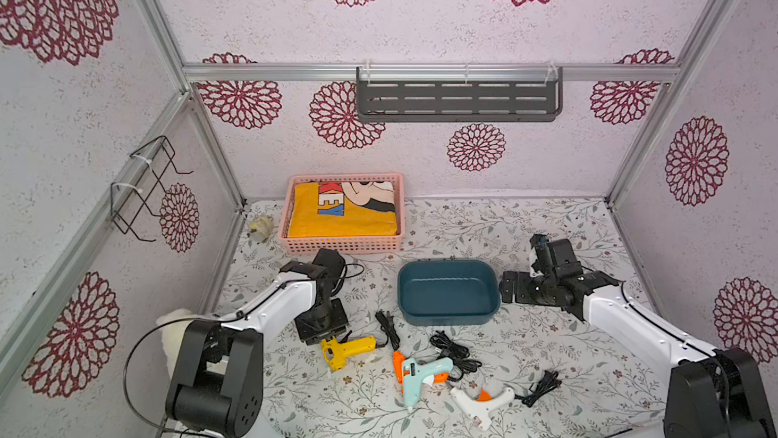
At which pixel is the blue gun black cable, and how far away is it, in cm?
(459, 356), 89.1 cm
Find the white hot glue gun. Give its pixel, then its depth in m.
(479, 410), 0.827 m
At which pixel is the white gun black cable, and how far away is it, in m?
(549, 380), 0.868 m
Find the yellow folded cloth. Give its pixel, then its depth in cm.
(354, 208), 113.2 cm
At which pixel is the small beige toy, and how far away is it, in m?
(260, 228), 1.100 m
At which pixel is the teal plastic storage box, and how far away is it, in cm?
(429, 292), 103.1 cm
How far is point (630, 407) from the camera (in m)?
0.846
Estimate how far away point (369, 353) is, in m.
0.898
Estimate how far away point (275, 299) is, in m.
0.568
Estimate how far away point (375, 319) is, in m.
0.964
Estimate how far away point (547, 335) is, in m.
0.954
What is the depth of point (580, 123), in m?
1.092
